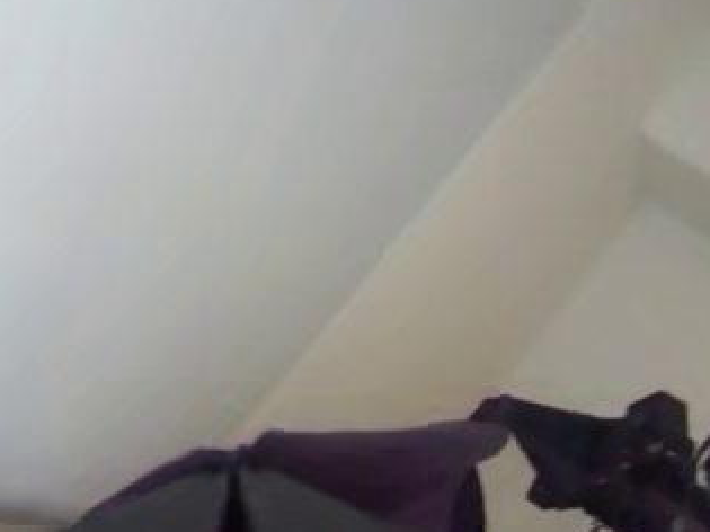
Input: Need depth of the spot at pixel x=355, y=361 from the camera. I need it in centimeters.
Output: Approx. 147.2 centimeters
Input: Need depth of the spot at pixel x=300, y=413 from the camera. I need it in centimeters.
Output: Approx. 143.3 centimeters
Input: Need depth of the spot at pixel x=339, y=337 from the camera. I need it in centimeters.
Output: Approx. 137.9 centimeters
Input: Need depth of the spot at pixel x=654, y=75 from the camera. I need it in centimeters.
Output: Approx. 182.6 centimeters
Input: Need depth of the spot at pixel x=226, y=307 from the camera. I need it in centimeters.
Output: Approx. 111.9 centimeters
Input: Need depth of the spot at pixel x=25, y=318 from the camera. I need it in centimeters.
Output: Approx. 85.8 centimeters
